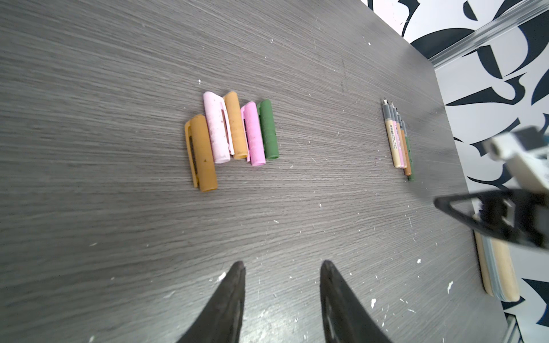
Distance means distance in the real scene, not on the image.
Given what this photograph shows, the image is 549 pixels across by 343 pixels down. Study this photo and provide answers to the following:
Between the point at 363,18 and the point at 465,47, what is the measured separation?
0.451m

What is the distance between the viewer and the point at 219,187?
0.536 ft

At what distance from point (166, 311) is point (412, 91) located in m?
0.593

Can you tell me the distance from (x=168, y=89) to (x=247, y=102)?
71mm

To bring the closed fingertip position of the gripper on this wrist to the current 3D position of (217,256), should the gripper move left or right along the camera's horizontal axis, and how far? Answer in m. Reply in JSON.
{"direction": "left", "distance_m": 0.050}

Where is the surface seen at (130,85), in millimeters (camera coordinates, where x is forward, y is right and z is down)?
(143, -114, -54)

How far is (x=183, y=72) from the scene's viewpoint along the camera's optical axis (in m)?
0.168

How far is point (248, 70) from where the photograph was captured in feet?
0.682

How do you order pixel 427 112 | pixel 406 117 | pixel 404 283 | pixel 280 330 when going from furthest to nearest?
pixel 427 112 > pixel 406 117 > pixel 404 283 > pixel 280 330

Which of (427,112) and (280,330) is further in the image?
(427,112)

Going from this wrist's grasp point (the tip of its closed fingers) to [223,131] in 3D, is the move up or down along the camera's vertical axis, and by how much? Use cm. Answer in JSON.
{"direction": "up", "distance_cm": 7.7}

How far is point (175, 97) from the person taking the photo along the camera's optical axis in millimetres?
160

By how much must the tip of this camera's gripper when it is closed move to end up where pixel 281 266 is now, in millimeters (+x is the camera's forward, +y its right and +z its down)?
(84, 1, 38)

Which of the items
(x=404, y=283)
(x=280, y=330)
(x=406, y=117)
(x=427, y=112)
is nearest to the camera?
(x=280, y=330)

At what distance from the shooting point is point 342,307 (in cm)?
6.5

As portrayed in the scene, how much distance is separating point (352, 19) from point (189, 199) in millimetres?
427

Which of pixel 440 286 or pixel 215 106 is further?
pixel 440 286

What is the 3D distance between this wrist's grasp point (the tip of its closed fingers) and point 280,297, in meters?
0.097

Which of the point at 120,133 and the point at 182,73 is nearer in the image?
the point at 120,133

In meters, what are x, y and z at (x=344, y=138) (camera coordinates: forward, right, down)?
(0.275, 0.089, -0.034)

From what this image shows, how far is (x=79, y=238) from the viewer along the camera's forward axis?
0.367ft

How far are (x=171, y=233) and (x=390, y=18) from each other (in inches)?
26.33

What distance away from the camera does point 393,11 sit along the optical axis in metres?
0.498

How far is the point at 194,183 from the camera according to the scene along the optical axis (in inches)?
5.91

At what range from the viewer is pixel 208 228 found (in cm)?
15.1

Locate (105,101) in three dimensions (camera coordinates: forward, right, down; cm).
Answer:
(13.3, -12.3, -4.1)

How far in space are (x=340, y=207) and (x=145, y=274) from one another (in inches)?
7.87
